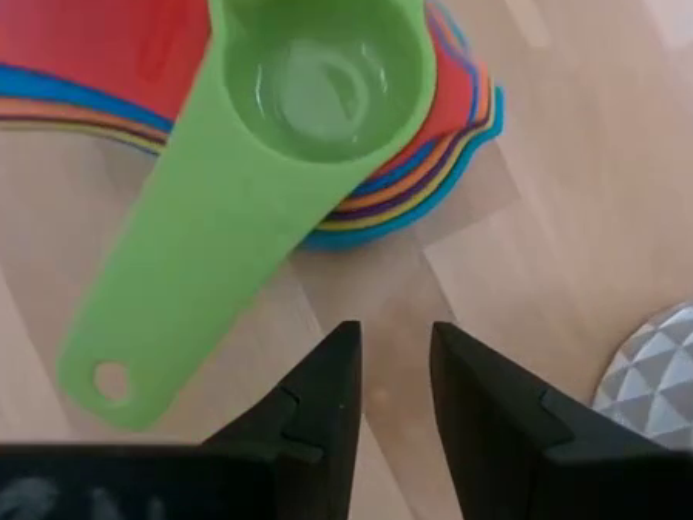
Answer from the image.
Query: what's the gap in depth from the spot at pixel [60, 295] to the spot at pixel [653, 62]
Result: Around 3.8 cm deeper.
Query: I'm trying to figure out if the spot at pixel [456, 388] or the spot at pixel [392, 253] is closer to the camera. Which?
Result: The spot at pixel [456, 388] is closest.
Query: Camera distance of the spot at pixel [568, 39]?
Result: Maybe 20.8 cm.
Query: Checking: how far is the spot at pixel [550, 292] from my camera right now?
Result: About 19.0 cm from the camera.
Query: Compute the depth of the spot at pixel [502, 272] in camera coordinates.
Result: Looks like 19.0 cm.
